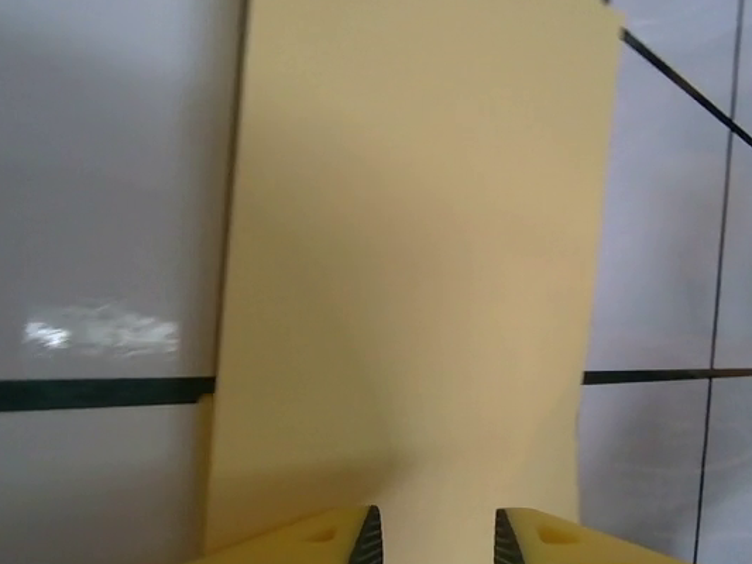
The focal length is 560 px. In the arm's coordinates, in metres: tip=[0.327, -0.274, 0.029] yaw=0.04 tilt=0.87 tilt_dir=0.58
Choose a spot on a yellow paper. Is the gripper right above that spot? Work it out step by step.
Yellow paper: pixel (425, 127)
Going straight down, the gripper lands at: (368, 503)
Offset right in the picture: about 0.014 m
Offset up in the picture: about 0.073 m
Picture right, in the arm's axes = (cos(yaw), sin(yaw)) = (cos(0.04), sin(0.04)) = (0.999, 0.040)
Picture up, in the arm's axes = (-sin(yaw), cos(yaw)) = (-0.040, 0.999)
Move = offset right * picture right + offset up * picture up = 0.014 * (0.999, 0.040) + 0.073 * (-0.040, 0.999) = (0.011, 0.073) m
Goal = tip + move = (0.327, -0.274) + (0.011, 0.073) = (0.338, -0.201) m
Distance to move = sqrt(0.011^2 + 0.073^2) = 0.074 m
Lined up (within 0.02 m)? 0.074 >= 0.02, so no
